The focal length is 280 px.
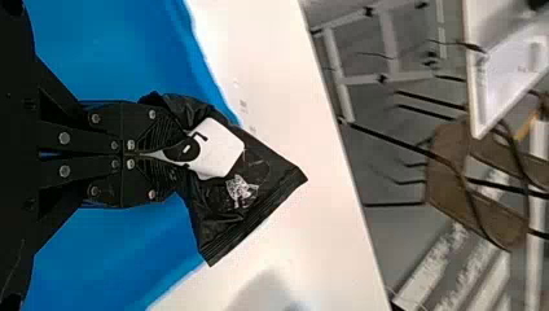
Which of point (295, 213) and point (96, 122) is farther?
point (295, 213)

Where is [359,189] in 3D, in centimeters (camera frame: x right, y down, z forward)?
(52.4, 22.0, 173.9)

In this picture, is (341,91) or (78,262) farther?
(341,91)

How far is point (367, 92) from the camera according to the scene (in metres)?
1.648

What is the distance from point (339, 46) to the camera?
1506 mm

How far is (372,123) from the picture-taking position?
5.625 ft

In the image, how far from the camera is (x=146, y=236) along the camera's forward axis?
1.015ft

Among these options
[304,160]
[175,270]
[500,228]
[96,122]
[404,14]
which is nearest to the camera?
[96,122]

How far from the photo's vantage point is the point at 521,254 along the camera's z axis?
4220mm

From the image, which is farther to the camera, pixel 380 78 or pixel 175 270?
pixel 380 78

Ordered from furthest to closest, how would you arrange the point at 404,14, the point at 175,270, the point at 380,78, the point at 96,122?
the point at 404,14
the point at 380,78
the point at 175,270
the point at 96,122

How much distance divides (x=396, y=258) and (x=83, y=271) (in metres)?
2.299

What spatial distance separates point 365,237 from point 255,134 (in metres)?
0.335

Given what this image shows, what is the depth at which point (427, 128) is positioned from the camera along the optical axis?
209.9 cm

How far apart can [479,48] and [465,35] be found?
5.3cm

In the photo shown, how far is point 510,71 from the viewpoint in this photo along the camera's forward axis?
3.192 ft

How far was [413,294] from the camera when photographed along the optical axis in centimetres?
241.3

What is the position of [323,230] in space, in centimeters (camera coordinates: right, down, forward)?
(8.2, 12.9, 47.7)

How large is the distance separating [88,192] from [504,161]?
2.019 metres

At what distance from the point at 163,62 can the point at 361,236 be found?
463 millimetres

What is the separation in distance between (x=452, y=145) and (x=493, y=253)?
9.871 ft

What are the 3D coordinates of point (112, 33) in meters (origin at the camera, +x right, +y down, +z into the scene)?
(-0.153, -0.115, 0.262)

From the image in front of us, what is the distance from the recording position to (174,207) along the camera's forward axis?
1.057ft
